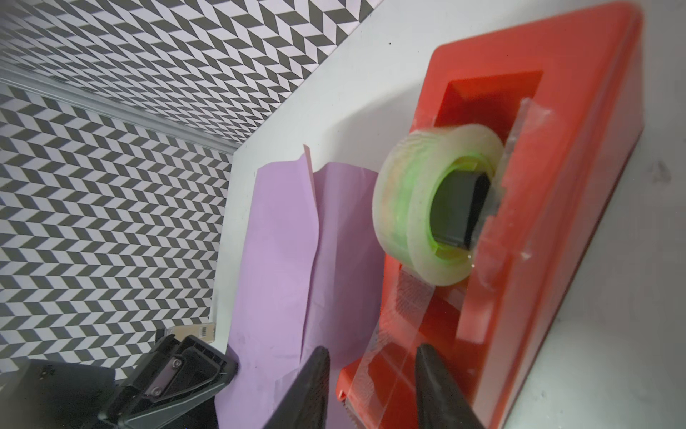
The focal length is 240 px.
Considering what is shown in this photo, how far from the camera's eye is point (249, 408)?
16.8cm

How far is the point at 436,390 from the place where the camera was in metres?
0.068

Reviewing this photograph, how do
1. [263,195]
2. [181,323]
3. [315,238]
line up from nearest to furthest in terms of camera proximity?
[315,238], [263,195], [181,323]

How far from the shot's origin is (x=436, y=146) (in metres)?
0.074

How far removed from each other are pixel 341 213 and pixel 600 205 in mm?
104

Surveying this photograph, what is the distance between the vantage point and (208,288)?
741 mm

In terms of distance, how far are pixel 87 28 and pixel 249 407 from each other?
530 millimetres

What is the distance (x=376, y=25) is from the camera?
0.244m

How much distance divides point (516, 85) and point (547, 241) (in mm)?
48

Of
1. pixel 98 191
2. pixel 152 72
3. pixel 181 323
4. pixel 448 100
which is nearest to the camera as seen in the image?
pixel 448 100

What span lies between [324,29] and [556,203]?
33.6cm

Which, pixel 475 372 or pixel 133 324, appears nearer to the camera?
pixel 475 372

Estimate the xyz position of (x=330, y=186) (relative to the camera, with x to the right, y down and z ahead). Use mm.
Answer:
(-10, -14, 133)

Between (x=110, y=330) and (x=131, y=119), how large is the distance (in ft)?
1.626

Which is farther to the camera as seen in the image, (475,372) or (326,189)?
(326,189)

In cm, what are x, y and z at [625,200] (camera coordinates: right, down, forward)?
(10.9, -0.5, 9.5)

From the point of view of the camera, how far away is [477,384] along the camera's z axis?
0.243ft

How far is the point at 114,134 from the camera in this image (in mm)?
596

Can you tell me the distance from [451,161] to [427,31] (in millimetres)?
165

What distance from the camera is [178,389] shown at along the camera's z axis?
0.675 ft

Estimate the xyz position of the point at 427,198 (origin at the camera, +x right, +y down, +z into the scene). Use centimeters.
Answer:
(2.5, -0.4, 7.4)

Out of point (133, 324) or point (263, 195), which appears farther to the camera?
point (133, 324)

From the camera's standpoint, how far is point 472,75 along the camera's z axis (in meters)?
0.084
